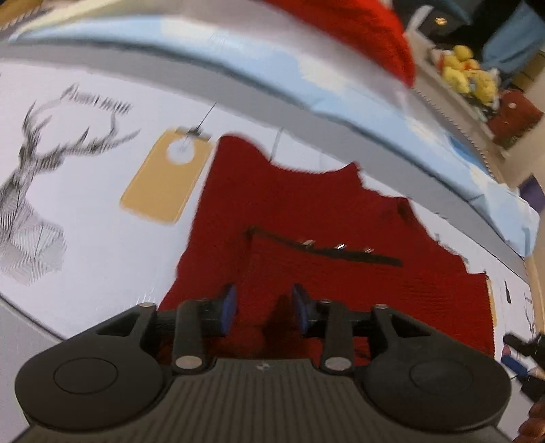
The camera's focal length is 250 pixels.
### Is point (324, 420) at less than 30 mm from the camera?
no

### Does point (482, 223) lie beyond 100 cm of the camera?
no

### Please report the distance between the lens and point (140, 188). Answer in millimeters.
208

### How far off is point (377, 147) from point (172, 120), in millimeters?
345

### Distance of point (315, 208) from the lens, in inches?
9.4

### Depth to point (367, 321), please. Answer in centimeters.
9.1

